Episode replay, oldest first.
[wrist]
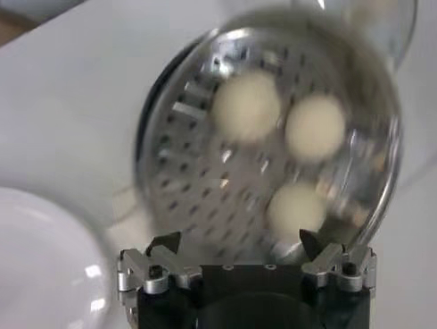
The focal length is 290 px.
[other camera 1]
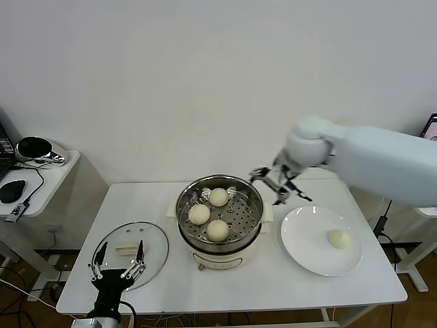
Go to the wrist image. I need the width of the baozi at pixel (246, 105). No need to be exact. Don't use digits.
Seventy-three millimetres.
